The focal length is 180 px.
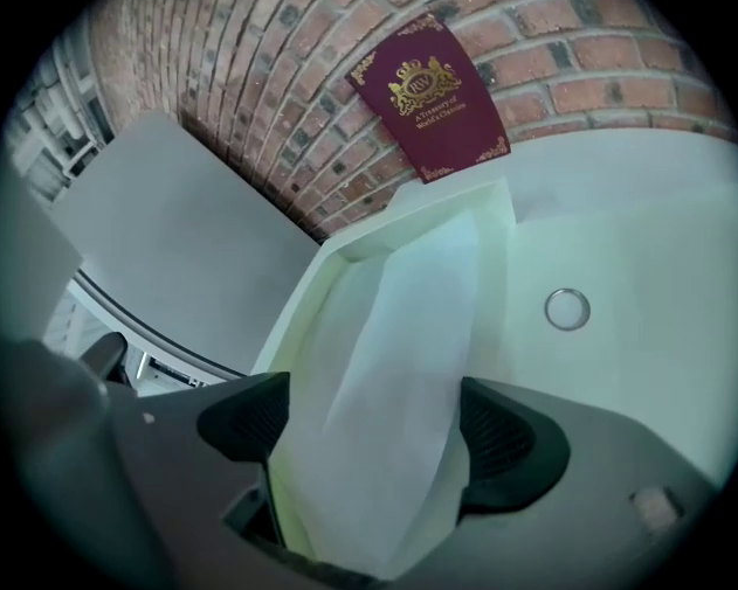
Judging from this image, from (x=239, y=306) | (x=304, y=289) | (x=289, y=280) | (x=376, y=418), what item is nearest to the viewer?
(x=376, y=418)

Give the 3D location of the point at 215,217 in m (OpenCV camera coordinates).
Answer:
(-0.417, -0.208, 0.364)

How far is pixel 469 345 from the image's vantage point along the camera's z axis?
0.105 metres

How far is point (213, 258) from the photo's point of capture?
37.0 centimetres

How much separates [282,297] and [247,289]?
0.350 feet

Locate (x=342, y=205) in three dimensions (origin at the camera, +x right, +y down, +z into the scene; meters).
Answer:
(-0.078, -0.262, 0.473)

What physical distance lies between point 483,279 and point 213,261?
563 mm

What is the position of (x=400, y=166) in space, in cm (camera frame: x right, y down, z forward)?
(6.4, -26.3, 30.7)

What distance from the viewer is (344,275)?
23.7 cm

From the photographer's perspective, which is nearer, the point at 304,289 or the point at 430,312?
the point at 430,312

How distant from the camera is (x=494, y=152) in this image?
0.576ft

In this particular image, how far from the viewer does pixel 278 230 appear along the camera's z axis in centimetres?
49.2

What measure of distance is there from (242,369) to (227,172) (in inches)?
22.70

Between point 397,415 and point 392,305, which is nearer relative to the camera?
point 397,415

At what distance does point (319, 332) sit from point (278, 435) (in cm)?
14.0

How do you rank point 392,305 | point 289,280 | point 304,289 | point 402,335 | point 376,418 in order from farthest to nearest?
point 289,280
point 304,289
point 392,305
point 402,335
point 376,418

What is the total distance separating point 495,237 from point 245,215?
0.578 metres

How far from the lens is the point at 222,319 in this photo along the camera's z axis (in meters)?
0.390

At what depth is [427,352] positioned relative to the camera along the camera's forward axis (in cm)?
12.2

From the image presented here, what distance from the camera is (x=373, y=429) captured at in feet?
0.368

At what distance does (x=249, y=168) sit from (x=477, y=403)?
2.450 ft

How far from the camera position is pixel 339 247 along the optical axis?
207 mm

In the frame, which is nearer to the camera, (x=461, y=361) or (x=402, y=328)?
(x=461, y=361)
